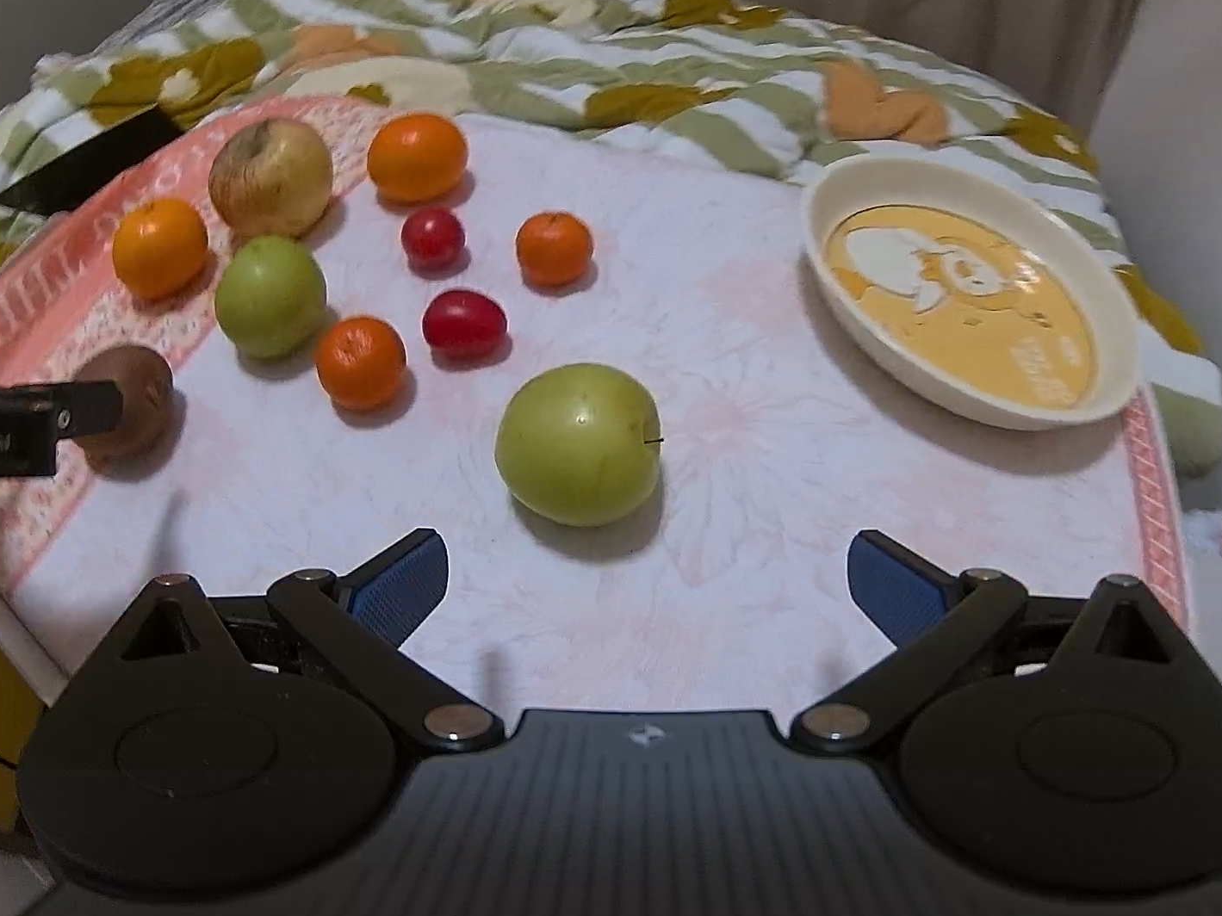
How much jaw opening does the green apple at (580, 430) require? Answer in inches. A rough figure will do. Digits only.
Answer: 2
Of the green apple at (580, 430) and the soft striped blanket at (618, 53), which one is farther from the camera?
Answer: soft striped blanket
